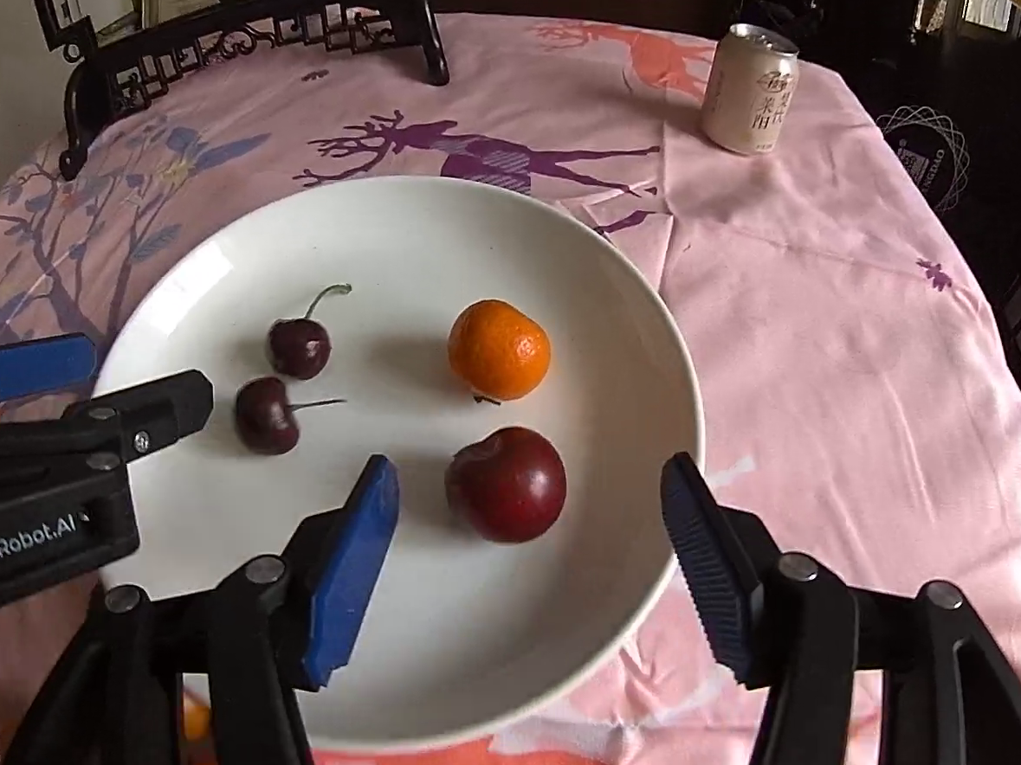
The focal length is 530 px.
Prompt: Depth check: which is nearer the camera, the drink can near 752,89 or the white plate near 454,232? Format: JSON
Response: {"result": "white plate"}

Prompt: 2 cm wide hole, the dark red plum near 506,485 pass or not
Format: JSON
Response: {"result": false}

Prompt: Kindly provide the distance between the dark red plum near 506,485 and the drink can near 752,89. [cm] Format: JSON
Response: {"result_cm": 31.4}

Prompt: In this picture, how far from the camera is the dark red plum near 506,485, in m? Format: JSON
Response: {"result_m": 0.165}

